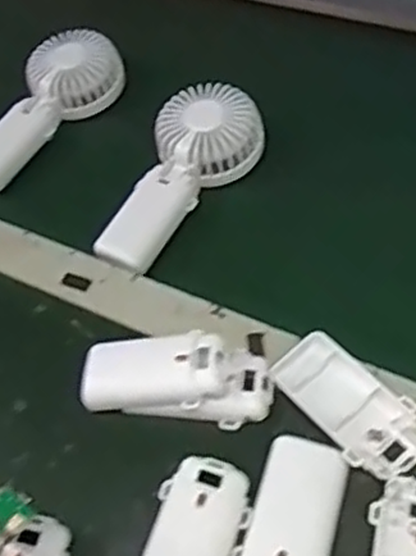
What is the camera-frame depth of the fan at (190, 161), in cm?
59.5
